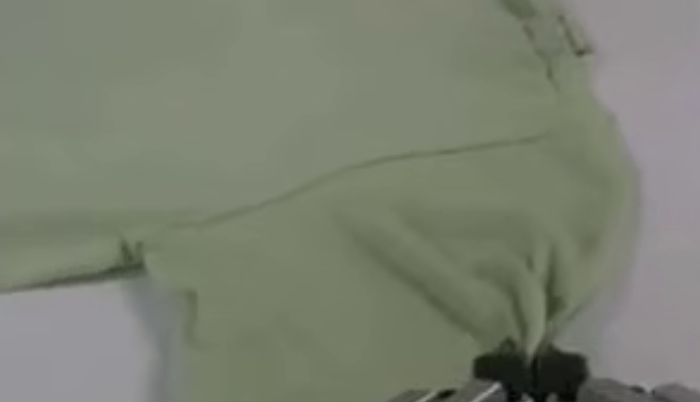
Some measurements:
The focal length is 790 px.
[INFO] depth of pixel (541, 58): 40.7cm
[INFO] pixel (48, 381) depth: 25.7cm
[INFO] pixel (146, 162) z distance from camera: 35.8cm
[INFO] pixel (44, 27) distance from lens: 50.0cm
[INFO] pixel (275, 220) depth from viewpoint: 30.5cm
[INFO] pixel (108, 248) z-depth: 30.7cm
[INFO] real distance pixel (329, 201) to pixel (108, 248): 8.0cm
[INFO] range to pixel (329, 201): 31.0cm
